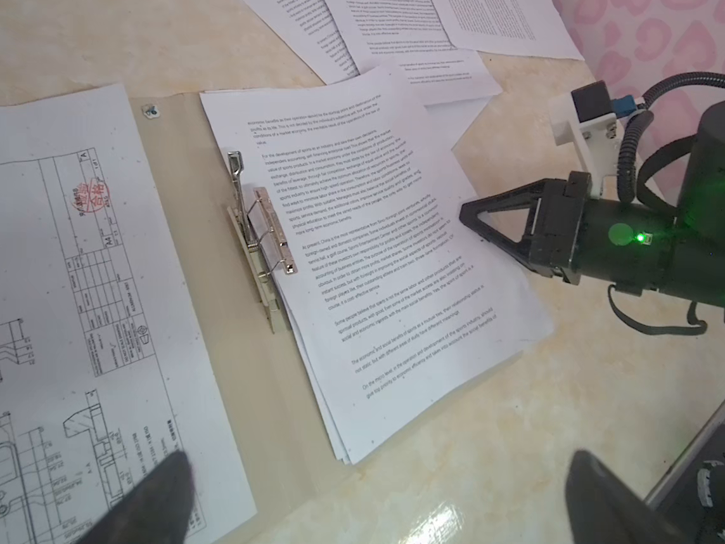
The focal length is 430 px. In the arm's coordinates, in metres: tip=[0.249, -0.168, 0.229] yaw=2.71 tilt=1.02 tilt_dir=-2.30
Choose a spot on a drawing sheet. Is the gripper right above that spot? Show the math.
Drawing sheet: pixel (0, 376)
Going straight down, the gripper lands at: (219, 477)
Offset right in the image ≈ -0.127 m
Offset up in the image ≈ 0.048 m
Image right, in the arm's axes = (cos(yaw), sin(yaw)) = (cos(2.71), sin(2.71)) = (-0.908, 0.418)
Image up, in the arm's axes = (-sin(yaw), cos(yaw)) = (-0.418, -0.908)
Move = offset right × image right + offset up × image up = -0.127 × (-0.908, 0.418) + 0.048 × (-0.418, -0.908) = (0.095, -0.097) m
New position = tip + move = (0.249, -0.168) + (0.095, -0.097) = (0.344, -0.265) m
Length of the move = √(0.095² + (-0.097)²) = 0.136 m
Lined up (within 0.02 m)? 0.136 ≥ 0.02, so no
